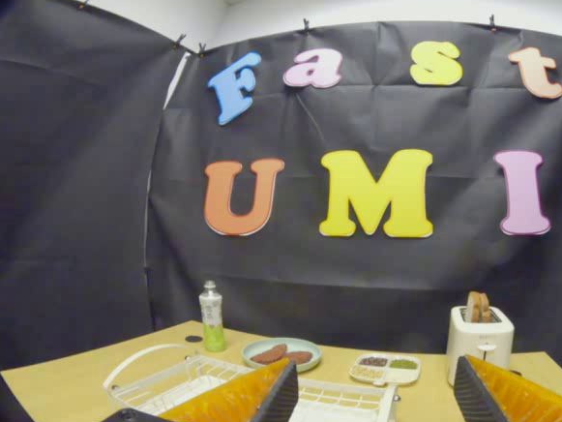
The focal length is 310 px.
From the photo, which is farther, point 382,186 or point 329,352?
point 382,186

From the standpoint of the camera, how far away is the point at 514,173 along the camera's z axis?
0.739 meters

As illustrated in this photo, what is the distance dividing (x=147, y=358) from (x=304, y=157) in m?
0.836

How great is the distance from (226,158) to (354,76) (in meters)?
0.570

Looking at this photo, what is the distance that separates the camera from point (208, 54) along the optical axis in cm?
129.5

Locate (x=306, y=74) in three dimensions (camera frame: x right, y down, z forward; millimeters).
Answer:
(55, -592, 1075)

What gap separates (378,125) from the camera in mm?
947

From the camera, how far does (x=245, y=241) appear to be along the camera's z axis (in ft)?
3.510

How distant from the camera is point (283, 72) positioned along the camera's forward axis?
1124 mm

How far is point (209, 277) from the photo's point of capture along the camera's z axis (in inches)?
43.66

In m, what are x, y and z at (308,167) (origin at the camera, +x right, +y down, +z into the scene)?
(0.084, -0.162, 1.020)

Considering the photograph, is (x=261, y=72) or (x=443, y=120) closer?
(x=443, y=120)

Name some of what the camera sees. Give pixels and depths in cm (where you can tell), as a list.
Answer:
- white wire basket (162, 378)
- green bottle (212, 316): 77.8 cm
- white toaster (480, 339): 44.6 cm
- divided tray (387, 367): 60.8 cm

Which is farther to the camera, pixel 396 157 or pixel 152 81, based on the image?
pixel 152 81

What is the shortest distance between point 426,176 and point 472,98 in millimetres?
373

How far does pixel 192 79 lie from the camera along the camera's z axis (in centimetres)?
128.2

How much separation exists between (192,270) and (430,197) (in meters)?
0.883

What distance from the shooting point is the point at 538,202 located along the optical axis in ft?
2.266
